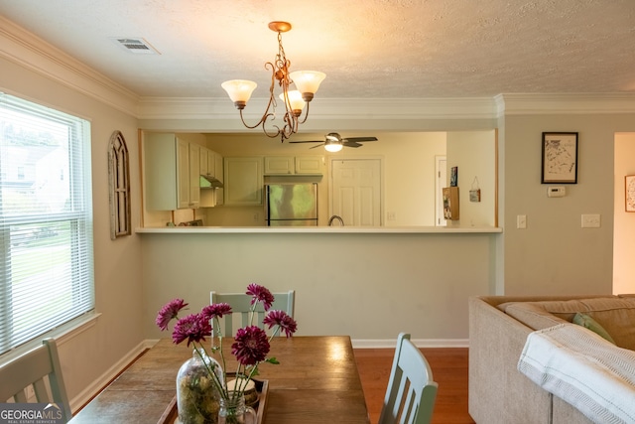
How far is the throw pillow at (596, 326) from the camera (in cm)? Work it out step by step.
Opposite edges: (572, 319), (614, 342)
True size ~ 23.8 cm
Size in pixels = sqrt((614 - 572)**2 + (342 - 319)**2) = 48 px
Focal length ~ 400 px
Depth = focal length * true size / size in pixels = 400 * 23.8 / 48 = 198.3 cm
